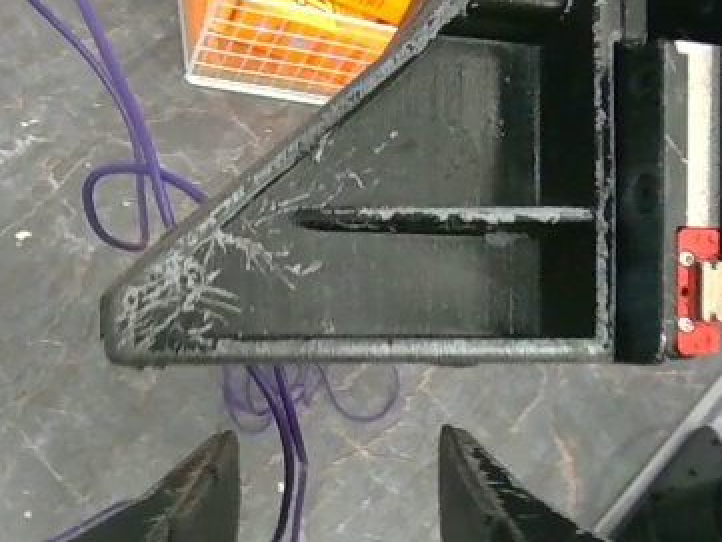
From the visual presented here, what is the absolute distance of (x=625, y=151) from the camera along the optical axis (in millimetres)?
127

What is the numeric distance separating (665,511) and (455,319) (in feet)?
1.465

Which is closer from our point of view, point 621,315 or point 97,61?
point 621,315

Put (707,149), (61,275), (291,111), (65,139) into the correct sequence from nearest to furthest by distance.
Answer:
1. (707,149)
2. (61,275)
3. (65,139)
4. (291,111)

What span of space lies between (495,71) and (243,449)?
33.7 cm

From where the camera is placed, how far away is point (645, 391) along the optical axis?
59.4 cm

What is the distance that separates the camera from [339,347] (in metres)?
0.123

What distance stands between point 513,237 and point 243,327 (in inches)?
1.94

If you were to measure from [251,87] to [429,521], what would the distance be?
314 millimetres

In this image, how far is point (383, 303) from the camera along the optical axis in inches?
5.09

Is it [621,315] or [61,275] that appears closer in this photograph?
[621,315]

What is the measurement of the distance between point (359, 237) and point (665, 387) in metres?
0.541

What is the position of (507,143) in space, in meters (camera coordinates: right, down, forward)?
(0.025, -0.022, 0.138)

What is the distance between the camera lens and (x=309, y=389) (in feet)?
1.543

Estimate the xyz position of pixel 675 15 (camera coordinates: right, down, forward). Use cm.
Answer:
(5.1, -4.2, 13.4)

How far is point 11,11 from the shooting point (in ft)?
1.650

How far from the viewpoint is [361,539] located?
17.31 inches

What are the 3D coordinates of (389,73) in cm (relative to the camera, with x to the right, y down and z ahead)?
(0.4, -3.1, 12.6)

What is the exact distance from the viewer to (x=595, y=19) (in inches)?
5.08

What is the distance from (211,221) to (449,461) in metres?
0.058

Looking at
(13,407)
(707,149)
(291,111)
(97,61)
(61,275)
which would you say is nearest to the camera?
(707,149)

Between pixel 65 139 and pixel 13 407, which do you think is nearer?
pixel 13 407

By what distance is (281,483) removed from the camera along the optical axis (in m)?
0.435
